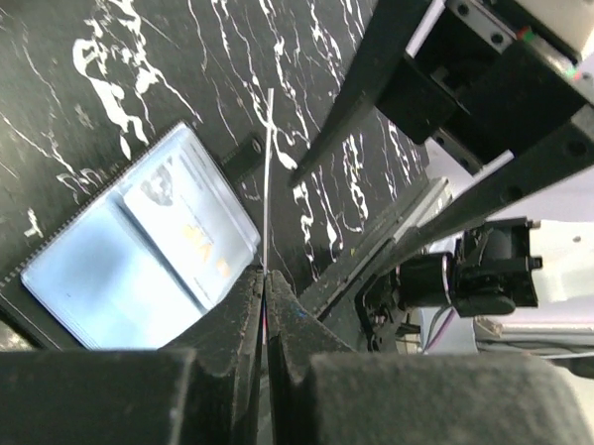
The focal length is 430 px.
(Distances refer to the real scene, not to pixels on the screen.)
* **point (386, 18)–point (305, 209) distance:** 8.0 in
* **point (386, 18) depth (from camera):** 7.9 in
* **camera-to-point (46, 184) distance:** 7.8 in
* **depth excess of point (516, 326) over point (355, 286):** 11.2 in
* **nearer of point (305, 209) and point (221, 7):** point (221, 7)
